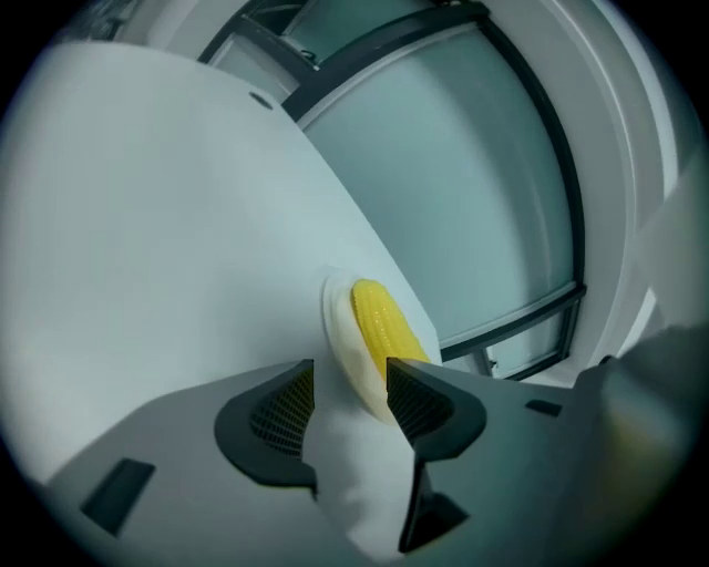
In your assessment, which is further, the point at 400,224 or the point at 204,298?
the point at 400,224

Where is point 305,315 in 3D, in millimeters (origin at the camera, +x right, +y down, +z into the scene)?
(-44, 29, 142)

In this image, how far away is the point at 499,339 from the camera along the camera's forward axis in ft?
2.765

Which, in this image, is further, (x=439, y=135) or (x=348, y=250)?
(x=439, y=135)

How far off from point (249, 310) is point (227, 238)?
0.057 metres

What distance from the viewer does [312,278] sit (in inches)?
6.62

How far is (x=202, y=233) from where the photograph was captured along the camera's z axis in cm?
9.0

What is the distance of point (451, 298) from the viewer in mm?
867

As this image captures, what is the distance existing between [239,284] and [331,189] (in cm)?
27.0

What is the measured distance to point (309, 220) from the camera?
0.202 m

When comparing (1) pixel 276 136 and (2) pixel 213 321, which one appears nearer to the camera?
(2) pixel 213 321

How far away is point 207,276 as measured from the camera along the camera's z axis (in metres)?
0.086

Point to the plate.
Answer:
(340,342)

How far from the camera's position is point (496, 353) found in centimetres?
101.5

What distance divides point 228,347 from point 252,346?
15mm

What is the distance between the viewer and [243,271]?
0.109 meters

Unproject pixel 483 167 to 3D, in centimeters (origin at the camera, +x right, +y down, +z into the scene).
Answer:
(54.1, -48.3, 52.0)

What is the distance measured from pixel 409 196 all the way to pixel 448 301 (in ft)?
2.003
